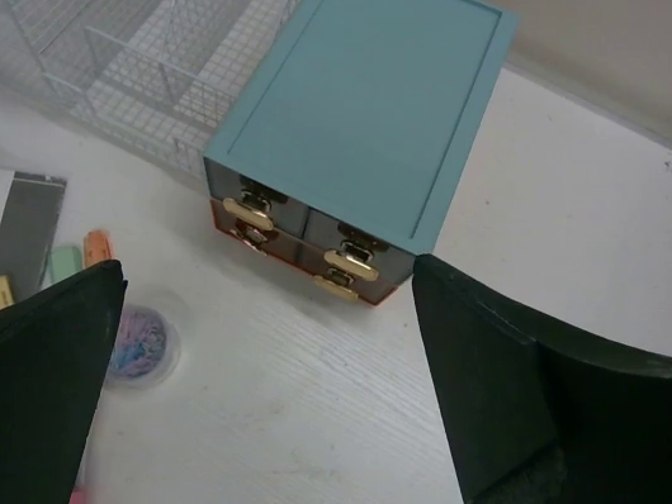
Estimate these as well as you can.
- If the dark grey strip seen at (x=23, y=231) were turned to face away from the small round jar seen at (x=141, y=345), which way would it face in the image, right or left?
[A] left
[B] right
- [A]
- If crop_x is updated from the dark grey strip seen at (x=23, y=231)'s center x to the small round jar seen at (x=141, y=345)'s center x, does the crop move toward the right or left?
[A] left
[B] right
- [B]
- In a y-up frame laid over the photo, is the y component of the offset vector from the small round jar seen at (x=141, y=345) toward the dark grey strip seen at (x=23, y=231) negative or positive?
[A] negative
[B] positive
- [B]
